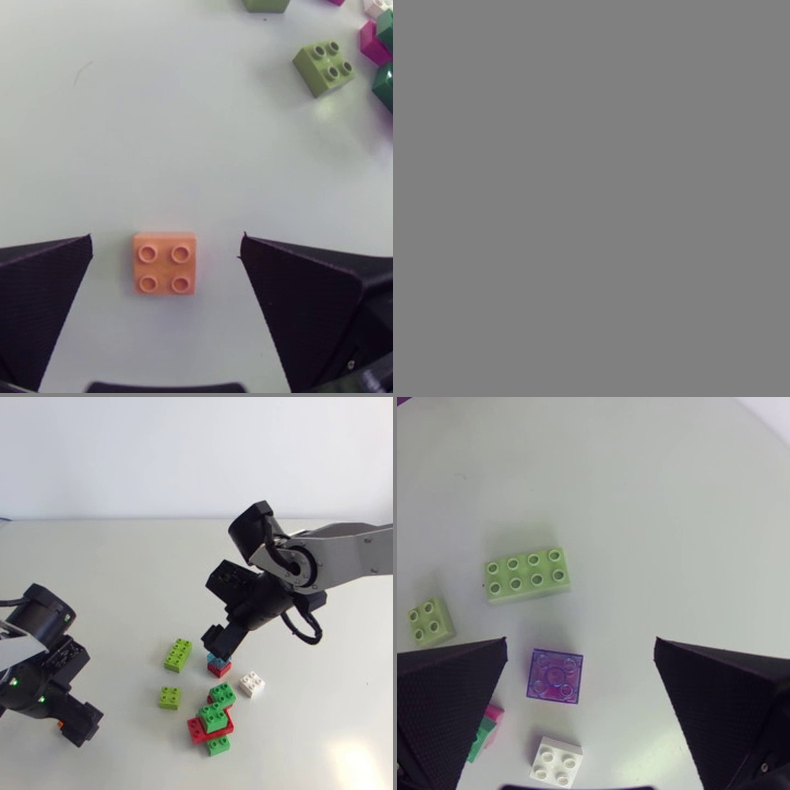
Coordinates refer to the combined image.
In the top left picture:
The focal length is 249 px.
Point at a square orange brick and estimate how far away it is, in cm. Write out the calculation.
Location: (165, 263)
Edge pixels: (133, 263), (195, 263)
Size in the image = 195 - 133 = 62 px
True size ≈ 3.1 cm
Depth = focal length · true size / size in the image = 249 · 3.1 / 62 = 12.4 cm
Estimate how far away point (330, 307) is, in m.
0.047
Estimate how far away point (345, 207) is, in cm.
13.0
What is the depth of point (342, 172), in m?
0.132
